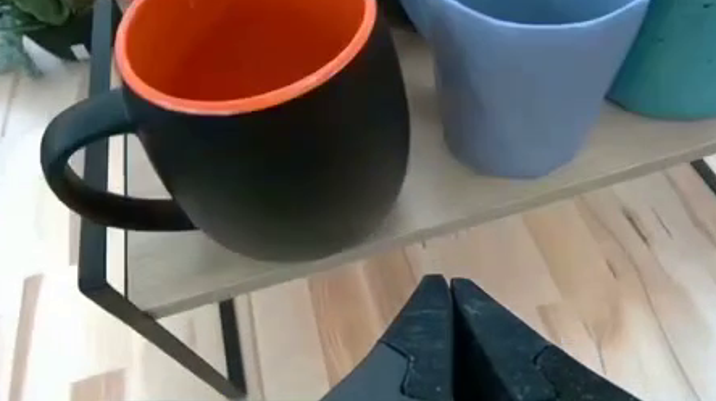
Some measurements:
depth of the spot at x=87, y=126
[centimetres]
18.4 cm
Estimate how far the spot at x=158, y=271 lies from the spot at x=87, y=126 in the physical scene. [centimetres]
10.5 cm
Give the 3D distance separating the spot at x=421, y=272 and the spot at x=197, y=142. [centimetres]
25.9 cm
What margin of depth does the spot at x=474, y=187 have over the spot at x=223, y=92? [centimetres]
4.8 cm
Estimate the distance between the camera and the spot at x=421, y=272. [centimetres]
39.7 cm
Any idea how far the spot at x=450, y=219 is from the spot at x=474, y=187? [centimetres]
2.4 cm
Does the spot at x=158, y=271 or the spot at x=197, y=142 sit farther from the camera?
the spot at x=158, y=271
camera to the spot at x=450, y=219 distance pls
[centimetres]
26.6 cm
